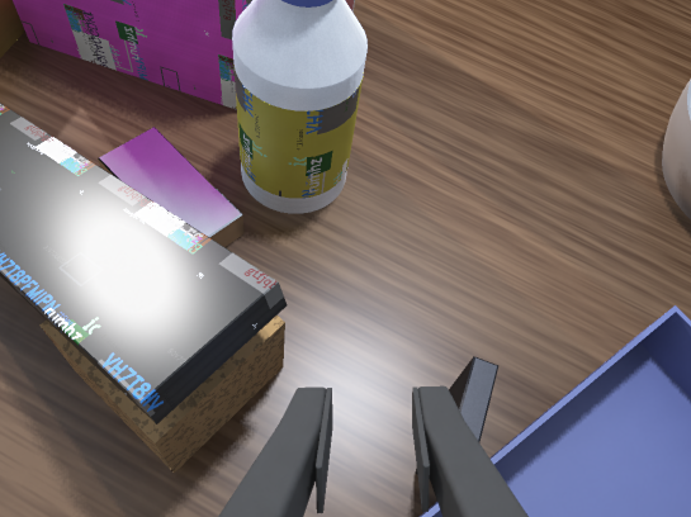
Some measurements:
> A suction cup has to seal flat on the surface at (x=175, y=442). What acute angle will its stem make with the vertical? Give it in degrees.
90°.
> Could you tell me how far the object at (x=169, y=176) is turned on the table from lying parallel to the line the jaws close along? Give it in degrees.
45°.
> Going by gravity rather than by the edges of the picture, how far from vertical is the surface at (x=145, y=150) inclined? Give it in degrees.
90°.
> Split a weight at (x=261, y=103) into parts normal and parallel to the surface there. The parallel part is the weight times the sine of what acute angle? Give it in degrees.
90°.
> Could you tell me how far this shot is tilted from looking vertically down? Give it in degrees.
30°.
